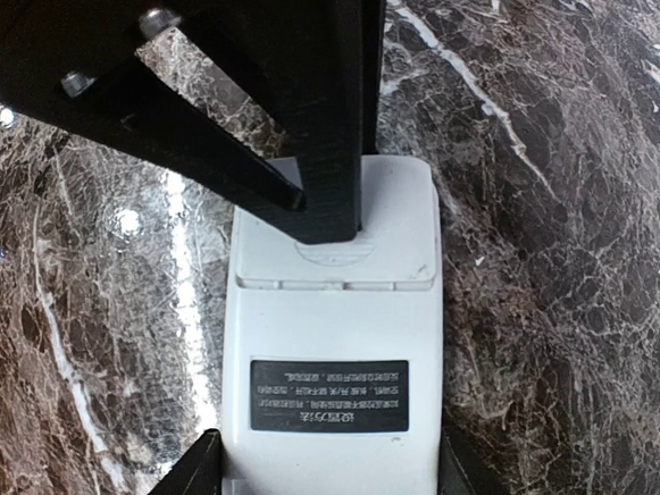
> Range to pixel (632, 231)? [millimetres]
The depth is 106 millimeters.
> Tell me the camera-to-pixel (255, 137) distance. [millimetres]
Roughly 121 millimeters.
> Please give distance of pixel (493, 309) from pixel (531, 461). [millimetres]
Roughly 48 millimeters in a straight line.
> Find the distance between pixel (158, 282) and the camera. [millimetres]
Close to 112 millimeters.
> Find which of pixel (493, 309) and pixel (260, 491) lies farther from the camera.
I'd go with pixel (493, 309).
